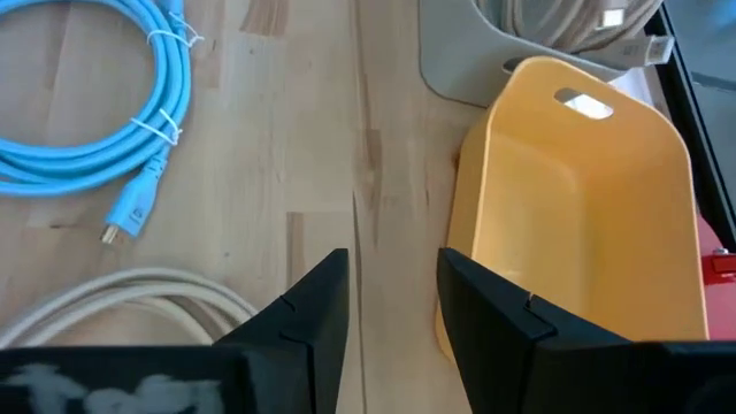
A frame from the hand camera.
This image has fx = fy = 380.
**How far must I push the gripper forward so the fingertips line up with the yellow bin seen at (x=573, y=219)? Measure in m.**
0.183 meters

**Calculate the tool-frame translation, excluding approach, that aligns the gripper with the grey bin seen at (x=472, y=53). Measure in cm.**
5.9 centimeters to the right, then 6.5 centimeters up

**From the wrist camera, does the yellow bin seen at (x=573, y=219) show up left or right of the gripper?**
right

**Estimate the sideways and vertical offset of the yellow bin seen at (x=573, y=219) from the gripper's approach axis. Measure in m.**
0.156 meters to the right, then 0.059 meters down

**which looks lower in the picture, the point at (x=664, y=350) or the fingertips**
the point at (x=664, y=350)

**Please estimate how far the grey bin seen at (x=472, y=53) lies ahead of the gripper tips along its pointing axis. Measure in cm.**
17.2 centimeters

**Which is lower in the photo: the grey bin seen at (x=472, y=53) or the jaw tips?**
the jaw tips

